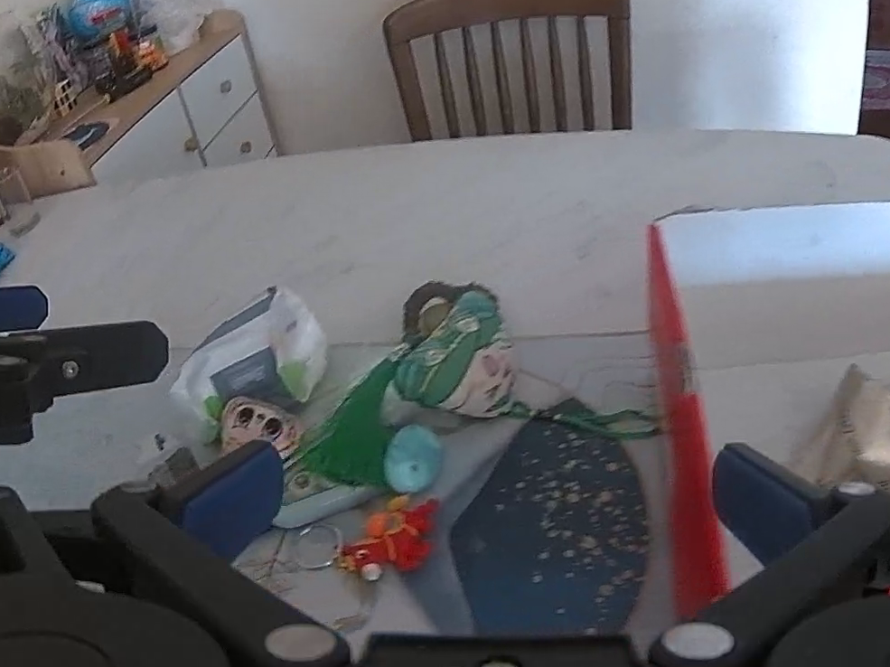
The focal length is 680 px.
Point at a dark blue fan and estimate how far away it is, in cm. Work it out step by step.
Position in the image: (562, 517)
Opposite edges: (454, 524), (647, 524)
Apparent size = 647 − 454 = 193 px
Real size ≈ 10.0 cm
Distance = focal length × real size ÷ apparent size = 680 × 10.0 ÷ 193 = 35.2 cm
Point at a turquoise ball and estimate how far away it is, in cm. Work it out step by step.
Position in the image: (413, 458)
Opposite edges: (404, 496), (421, 426)
Apparent size = √((421 − 404)² + (496 − 426)²) = 72 px
Real size ≈ 4.0 cm
Distance = focal length × real size ÷ apparent size = 680 × 4.0 ÷ 72 = 37.8 cm
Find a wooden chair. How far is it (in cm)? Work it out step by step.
Position in the image: (508, 56)
Opposite edges: (389, 63), (631, 50)
Apparent size = √((631 − 389)² + (63 − 50)²) = 242 px
Real size ≈ 44.6 cm
Distance = focal length × real size ÷ apparent size = 680 × 44.6 ÷ 242 = 125.3 cm
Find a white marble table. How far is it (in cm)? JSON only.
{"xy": [426, 201], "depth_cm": 60.4}
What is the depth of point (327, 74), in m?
1.331
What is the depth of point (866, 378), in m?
0.317
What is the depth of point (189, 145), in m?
1.059
